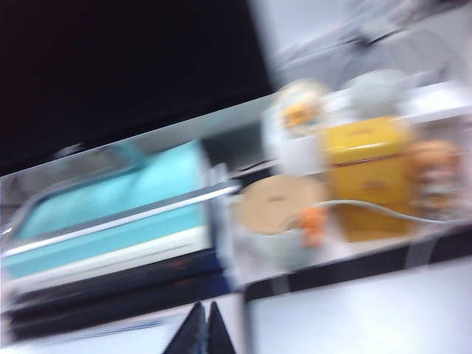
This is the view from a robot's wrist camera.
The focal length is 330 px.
From the books seen at (112, 240), which vertical direction in the image leads to the yellow box seen at (369, 169)? Say up or down.
Options: up | down
up
if the tan lid seen at (276, 214) stays where it is, does the gripper have to go left to line up with it?
Options: Yes | No
No
Looking at this photo, which direction (right or left) should the gripper shift to line up with the books seen at (112, 240)?
Options: left | right
left
To get to the yellow box seen at (369, 169) in this view, which way must the books seen at (112, 240) slide, left or right?
Options: right | left
right
Is 30 centimetres forward too far, in the sense that the gripper's fingertips would go past the yellow box seen at (369, 169)?
Options: Yes | No
Yes
